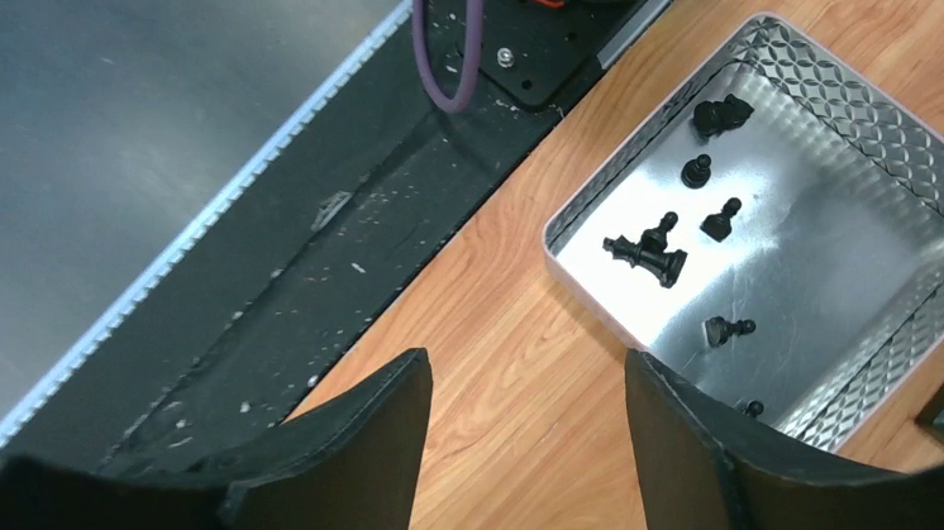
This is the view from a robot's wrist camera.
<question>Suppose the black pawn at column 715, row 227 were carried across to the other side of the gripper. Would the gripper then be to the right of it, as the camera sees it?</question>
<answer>yes</answer>
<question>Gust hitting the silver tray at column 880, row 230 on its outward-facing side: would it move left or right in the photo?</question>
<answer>left</answer>
